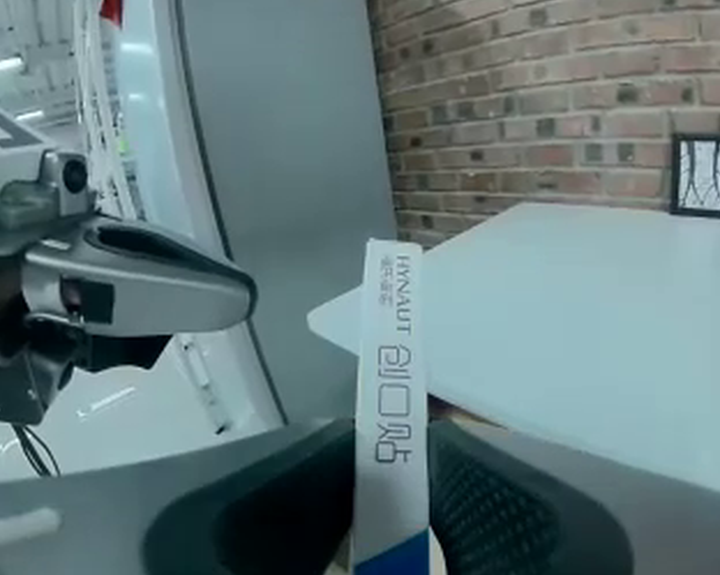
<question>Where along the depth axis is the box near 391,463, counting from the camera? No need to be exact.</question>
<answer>11 centimetres</answer>
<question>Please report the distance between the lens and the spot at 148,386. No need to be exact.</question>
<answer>153 centimetres</answer>
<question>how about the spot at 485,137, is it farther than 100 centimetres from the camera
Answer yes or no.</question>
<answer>no</answer>
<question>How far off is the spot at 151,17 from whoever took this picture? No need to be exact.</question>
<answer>47 centimetres</answer>
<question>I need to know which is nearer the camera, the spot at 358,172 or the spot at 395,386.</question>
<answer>the spot at 395,386</answer>
